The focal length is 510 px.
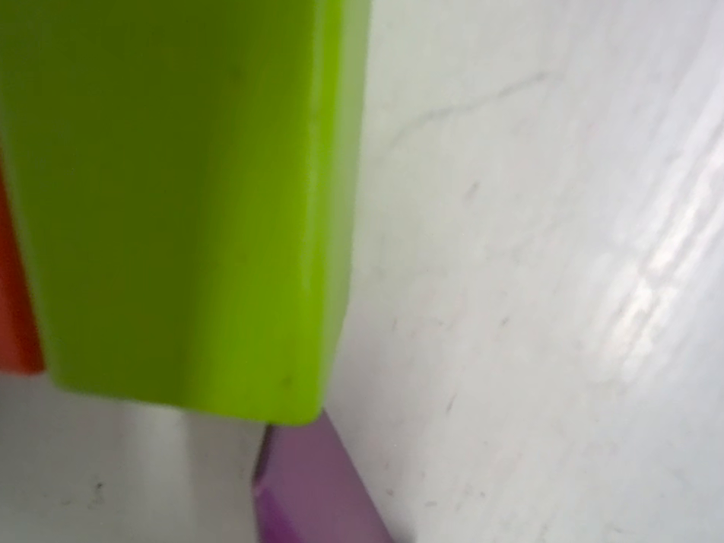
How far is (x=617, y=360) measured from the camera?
0.078 metres

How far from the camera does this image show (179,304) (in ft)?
0.156

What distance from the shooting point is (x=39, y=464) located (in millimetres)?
97

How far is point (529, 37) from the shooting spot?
0.210 ft

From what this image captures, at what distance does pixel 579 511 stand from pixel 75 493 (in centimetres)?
9.7

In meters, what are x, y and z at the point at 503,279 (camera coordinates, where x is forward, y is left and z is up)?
(0.075, -0.021, -0.001)

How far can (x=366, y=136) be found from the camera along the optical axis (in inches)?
2.74

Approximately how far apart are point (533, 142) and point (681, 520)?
6.9cm

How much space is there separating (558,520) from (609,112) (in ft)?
0.215

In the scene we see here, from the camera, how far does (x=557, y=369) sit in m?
0.079

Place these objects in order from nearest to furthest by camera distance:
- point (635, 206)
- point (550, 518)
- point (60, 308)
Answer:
1. point (60, 308)
2. point (635, 206)
3. point (550, 518)

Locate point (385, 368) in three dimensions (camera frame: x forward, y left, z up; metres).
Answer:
(0.082, -0.004, -0.015)

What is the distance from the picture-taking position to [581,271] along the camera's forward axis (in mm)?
73

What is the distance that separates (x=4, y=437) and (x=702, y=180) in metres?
0.123

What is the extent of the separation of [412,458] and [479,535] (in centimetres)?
2.1

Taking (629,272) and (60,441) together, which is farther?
(60,441)

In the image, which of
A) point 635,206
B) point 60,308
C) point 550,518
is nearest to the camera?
point 60,308

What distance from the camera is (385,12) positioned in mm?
65

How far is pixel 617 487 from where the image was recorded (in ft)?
0.282

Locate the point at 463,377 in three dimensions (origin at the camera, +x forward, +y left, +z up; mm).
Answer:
(81, -16, -16)

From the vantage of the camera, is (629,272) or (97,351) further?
(629,272)

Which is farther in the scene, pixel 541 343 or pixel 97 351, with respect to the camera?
pixel 541 343

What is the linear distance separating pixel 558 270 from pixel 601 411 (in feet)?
0.081
